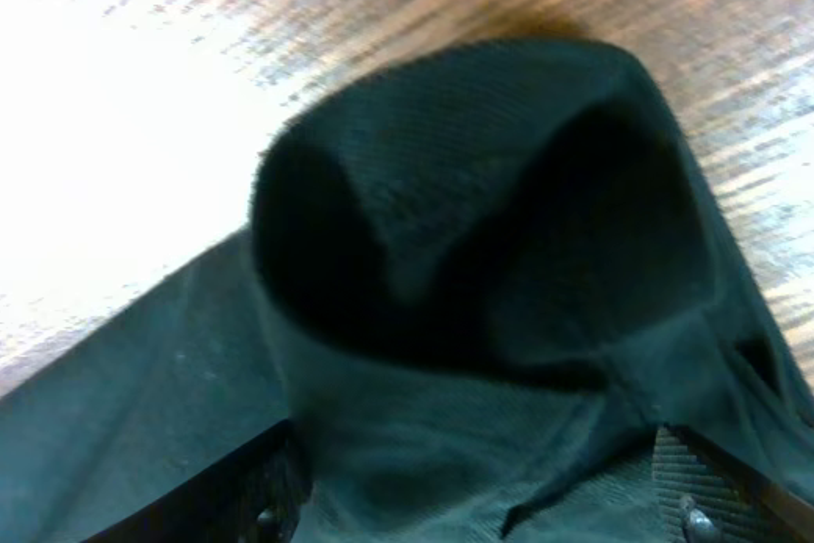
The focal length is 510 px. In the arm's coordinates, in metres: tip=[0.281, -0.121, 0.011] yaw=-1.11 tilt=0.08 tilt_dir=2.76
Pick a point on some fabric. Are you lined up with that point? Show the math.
Fabric: pixel (482, 284)
Where the gripper would land: (488, 388)
Error right in the image ≈ -0.001 m
Error up in the image ≈ 0.024 m
Image right, in the arm's axes = (cos(yaw), sin(yaw)) = (cos(-1.11), sin(-1.11)) = (0.445, -0.896)
Image up, in the arm's axes = (-sin(yaw), cos(yaw)) = (0.896, 0.445)
Move = error right × image right + error up × image up = -0.001 × (0.445, -0.896) + 0.024 × (0.896, 0.445) = (0.021, 0.012) m
New position = tip + move = (0.281, -0.121) + (0.021, 0.012) = (0.302, -0.109) m
Length of the move = √(0.021² + 0.012²) = 0.024 m
Lined up (within 0.02 m)? 0.024 ≥ 0.02, so no
